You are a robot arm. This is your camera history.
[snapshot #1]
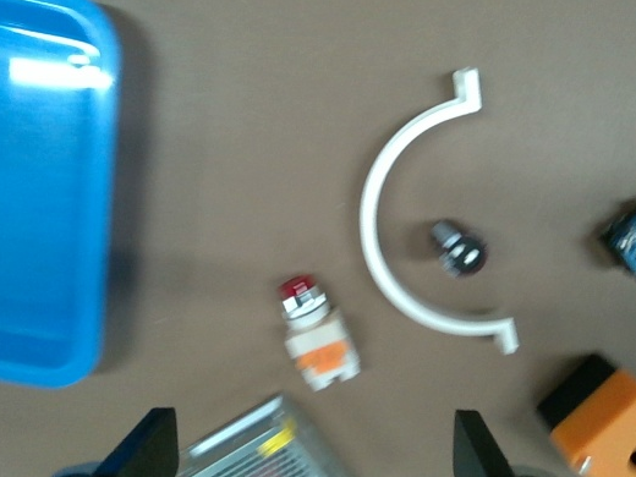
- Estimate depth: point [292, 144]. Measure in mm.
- 331 millimetres
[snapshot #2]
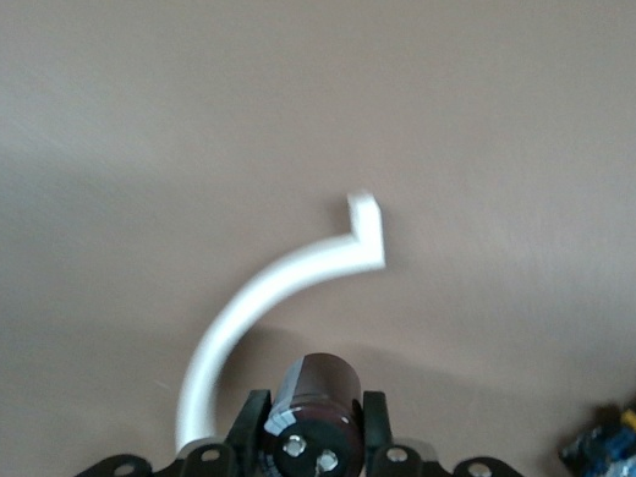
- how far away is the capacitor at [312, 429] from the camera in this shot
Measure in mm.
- 130 millimetres
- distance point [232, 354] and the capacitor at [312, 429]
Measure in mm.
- 88 millimetres
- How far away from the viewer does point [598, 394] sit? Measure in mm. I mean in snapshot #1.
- 329 millimetres
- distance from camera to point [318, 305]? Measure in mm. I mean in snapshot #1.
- 332 millimetres
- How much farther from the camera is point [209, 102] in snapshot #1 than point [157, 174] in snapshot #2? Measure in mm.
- 119 millimetres
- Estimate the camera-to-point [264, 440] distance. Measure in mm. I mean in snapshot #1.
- 339 millimetres
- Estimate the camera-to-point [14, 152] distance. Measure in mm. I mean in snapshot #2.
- 206 millimetres
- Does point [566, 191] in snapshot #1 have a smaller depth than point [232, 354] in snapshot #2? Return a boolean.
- false
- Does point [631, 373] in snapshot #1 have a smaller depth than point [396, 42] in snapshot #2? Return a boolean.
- false
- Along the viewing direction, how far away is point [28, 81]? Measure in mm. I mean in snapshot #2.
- 205 millimetres
